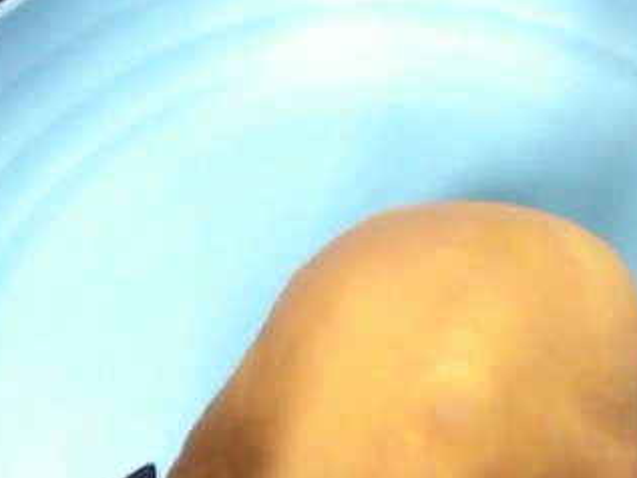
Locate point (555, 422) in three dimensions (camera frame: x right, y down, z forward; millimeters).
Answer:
(26, 20, 96)

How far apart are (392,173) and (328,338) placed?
6.6 cm

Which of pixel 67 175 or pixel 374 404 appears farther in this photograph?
pixel 67 175

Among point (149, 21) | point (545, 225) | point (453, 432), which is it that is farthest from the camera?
point (149, 21)

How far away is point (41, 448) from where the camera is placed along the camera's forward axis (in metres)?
0.16

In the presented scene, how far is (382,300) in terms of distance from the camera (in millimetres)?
101

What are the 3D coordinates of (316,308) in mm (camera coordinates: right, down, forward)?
(0, 8, 105)

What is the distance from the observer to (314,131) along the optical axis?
0.16 meters

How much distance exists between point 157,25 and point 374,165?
4.3 centimetres

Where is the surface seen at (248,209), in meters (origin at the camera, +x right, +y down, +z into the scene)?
(-0.012, -0.005, 0.163)

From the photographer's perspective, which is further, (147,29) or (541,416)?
(147,29)

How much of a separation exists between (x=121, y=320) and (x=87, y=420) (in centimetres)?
1.8

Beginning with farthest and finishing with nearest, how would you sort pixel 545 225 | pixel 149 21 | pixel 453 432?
1. pixel 149 21
2. pixel 545 225
3. pixel 453 432

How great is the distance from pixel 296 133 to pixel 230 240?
0.02 m

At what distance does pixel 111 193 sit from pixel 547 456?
9.8 cm

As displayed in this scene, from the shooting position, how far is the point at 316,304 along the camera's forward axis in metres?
0.10

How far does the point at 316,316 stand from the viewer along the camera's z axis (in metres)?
0.10

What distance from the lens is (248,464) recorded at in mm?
97

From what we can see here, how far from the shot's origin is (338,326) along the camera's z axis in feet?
0.33

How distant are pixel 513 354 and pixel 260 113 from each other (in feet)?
0.27

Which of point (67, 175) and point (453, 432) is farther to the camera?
point (67, 175)

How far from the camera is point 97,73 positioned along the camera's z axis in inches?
6.29

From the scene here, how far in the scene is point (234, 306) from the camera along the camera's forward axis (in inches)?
6.33
